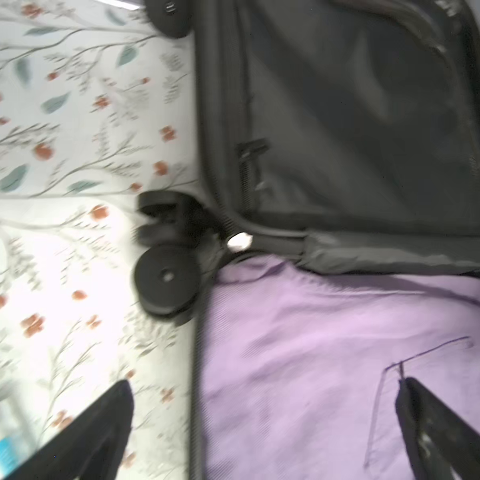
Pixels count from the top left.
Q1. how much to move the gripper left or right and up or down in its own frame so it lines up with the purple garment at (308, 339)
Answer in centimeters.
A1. 3.5 right and 6.5 down

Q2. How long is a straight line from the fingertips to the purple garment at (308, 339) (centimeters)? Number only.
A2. 11.5

